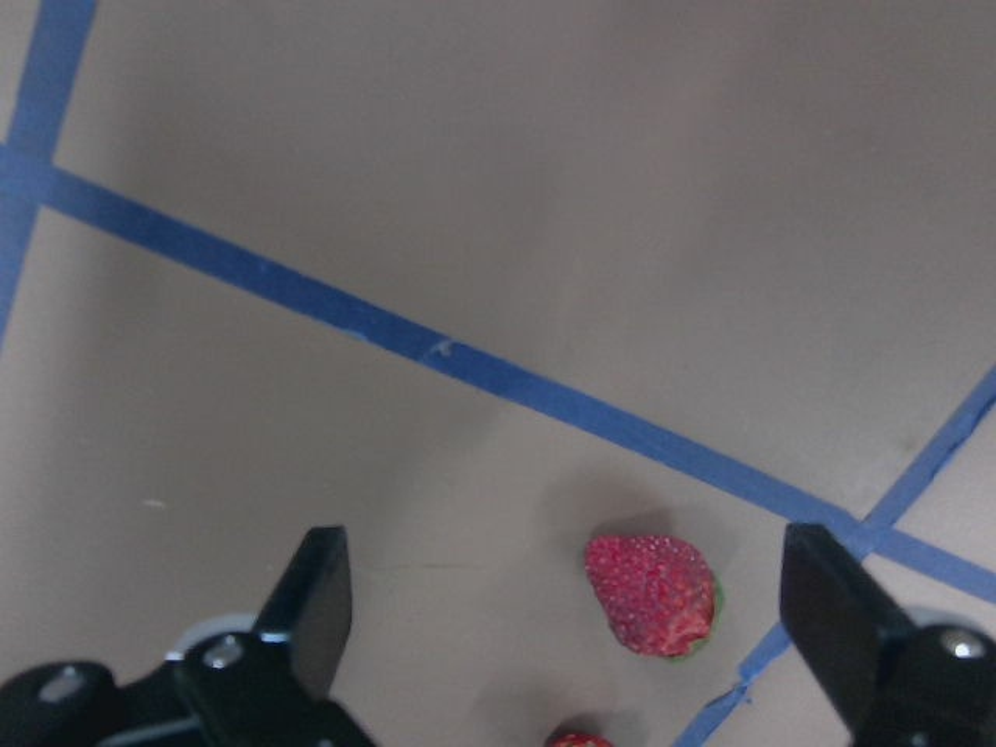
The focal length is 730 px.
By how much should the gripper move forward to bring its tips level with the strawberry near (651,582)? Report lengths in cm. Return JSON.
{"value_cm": 2.6}
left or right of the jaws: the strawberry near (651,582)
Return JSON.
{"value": "right"}
